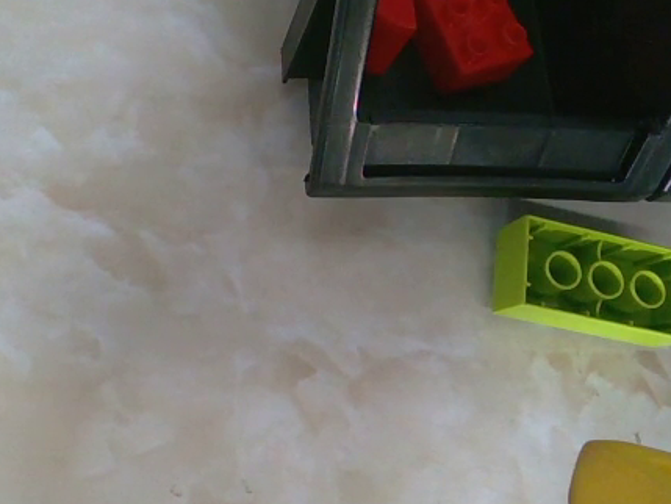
From the viewpoint of someone looking out from the camera, is the lime green lego at column 592, row 282 on their right or left? right
To list the red lego at column 470, row 35 ahead of the lime green lego at column 592, row 282 when naming things across the image from one edge to the other, which edge, left or right, do you begin at? left
